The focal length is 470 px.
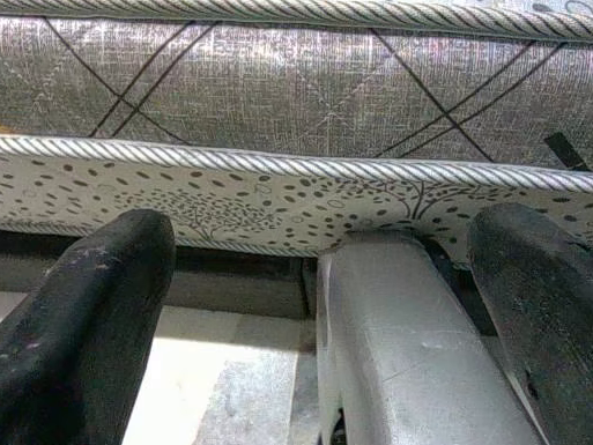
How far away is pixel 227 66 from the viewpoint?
0.633 ft

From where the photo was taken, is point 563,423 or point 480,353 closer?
point 563,423

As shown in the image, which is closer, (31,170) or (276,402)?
(31,170)

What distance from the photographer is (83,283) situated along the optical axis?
0.07 m

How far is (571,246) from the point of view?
0.08m

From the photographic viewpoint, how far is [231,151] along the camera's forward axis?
0.735 ft

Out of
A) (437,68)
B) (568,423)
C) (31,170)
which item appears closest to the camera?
(568,423)

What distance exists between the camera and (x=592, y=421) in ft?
0.21

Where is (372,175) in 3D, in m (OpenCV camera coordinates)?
(0.035, -0.022, 0.218)

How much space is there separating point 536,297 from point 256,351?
0.51 m

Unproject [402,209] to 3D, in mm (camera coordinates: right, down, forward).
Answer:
(60, -7, 266)

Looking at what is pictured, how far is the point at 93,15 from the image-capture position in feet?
0.63

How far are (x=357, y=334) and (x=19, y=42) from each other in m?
0.20

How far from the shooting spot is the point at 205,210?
295 mm

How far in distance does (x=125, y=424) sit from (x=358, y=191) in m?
0.19

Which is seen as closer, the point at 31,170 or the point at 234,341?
the point at 31,170

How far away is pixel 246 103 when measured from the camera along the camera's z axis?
0.663ft

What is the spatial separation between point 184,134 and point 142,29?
5.0 centimetres

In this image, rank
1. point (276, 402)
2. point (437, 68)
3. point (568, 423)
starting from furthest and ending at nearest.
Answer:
point (276, 402) → point (437, 68) → point (568, 423)

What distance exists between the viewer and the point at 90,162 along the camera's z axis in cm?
25.3

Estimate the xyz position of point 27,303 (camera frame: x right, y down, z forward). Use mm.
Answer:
(-36, 11, 63)

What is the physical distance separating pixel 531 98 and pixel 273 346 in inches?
17.43
